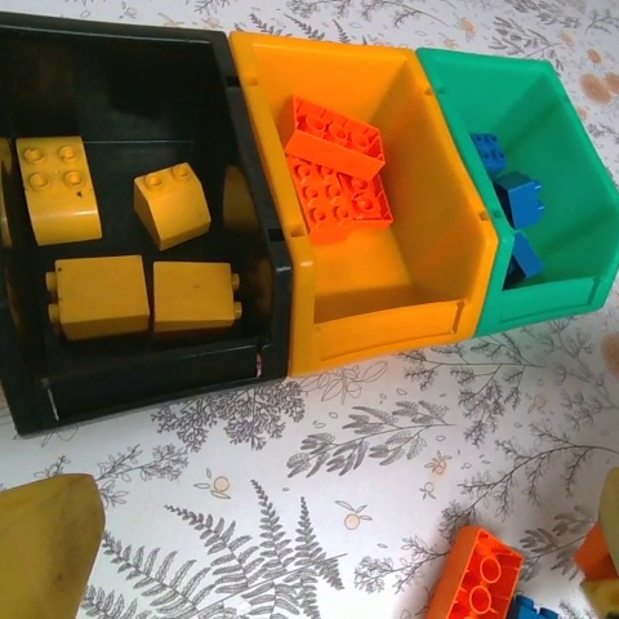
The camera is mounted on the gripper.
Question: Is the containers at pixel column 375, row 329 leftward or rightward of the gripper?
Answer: right

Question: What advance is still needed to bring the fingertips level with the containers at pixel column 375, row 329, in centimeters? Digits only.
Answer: 17.1

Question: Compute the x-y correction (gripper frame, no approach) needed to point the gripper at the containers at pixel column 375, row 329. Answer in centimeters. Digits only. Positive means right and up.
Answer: (1.6, -5.6)

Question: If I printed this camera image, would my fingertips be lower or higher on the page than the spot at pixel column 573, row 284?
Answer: lower

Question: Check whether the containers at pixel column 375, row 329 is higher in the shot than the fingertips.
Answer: yes

